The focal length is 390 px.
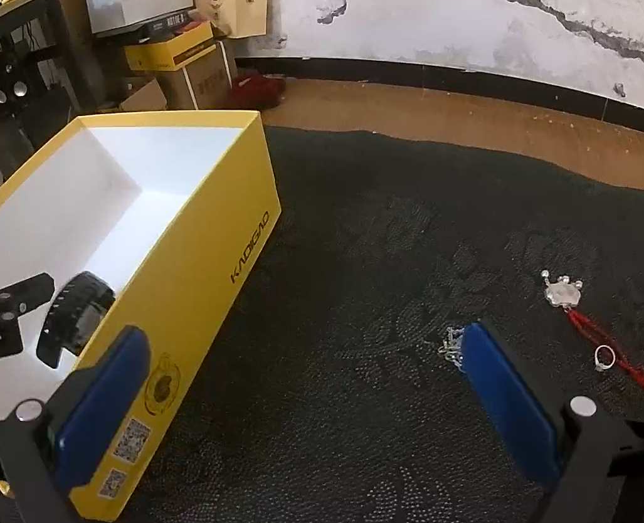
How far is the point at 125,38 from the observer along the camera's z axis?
3.240 feet

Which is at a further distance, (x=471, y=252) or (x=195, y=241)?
(x=471, y=252)

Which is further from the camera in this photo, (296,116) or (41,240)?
(296,116)

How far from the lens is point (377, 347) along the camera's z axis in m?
0.264

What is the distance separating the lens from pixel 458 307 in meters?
0.276

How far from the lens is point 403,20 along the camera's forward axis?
1.246m

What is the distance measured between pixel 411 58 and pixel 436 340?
142.6 cm

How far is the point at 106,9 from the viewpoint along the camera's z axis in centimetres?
96.3

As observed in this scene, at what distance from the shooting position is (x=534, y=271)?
0.286 metres

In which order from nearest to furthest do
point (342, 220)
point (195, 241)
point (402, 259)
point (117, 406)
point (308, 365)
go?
point (117, 406) < point (195, 241) < point (308, 365) < point (402, 259) < point (342, 220)

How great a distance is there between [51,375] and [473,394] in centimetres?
33.1

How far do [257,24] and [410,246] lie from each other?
4.680ft

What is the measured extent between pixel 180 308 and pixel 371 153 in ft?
0.913

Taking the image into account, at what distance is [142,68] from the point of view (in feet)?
3.916

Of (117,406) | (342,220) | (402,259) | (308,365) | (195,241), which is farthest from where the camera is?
(342,220)

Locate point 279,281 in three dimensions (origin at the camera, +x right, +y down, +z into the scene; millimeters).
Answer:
(-34, 16, 311)

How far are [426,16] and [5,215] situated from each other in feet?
4.799

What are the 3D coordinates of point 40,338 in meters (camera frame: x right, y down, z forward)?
(-0.203, 0.062, 0.222)

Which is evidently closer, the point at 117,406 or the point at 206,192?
the point at 117,406

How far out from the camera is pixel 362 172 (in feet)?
1.286

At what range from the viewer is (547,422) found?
0.224 ft

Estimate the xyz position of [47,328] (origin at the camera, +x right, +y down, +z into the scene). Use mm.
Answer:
(-195, 54, 222)

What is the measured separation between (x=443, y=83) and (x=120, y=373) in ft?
5.219
